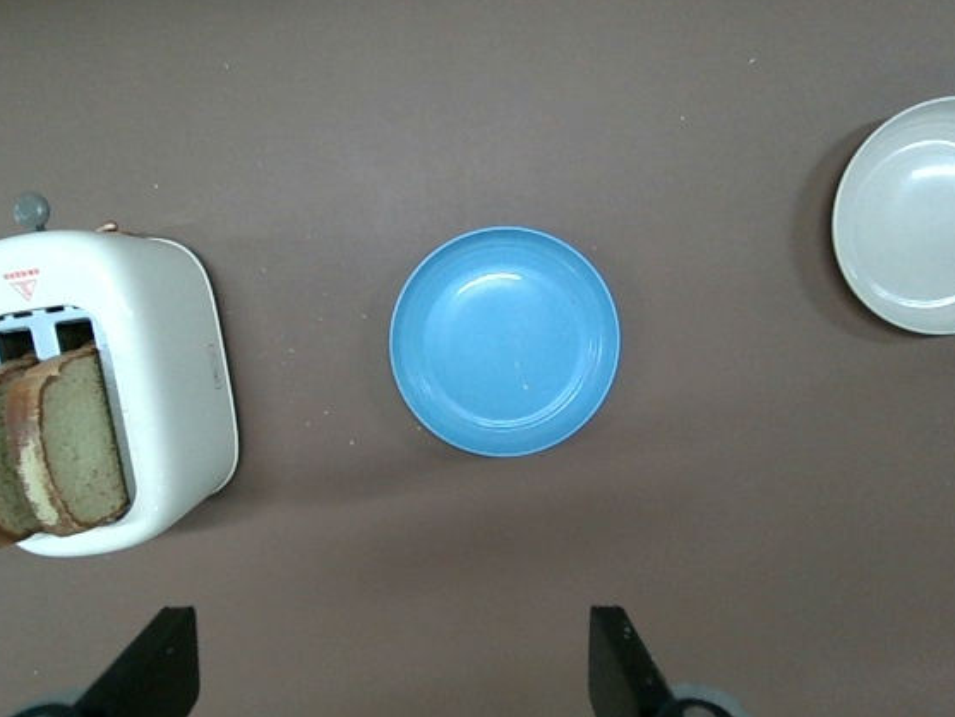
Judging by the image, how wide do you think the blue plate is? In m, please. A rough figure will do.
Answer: 0.20m.
